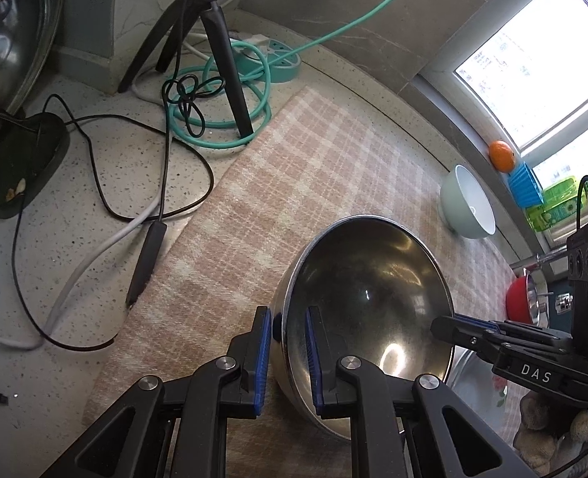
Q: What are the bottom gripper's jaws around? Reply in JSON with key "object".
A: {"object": "rim of the shiny metal vessel"}
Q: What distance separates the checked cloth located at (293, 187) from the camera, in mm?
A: 234 mm
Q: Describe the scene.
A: A speckled countertop by a window is partly covered with a checked beige cloth, with a shiny metal vessel in the middle and a white bowl behind it. Black robot grippers reach in from the bottom and the right. Cables and a black stand are at the upper left, and a few small colorful items sit by the window.
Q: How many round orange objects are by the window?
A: Just one
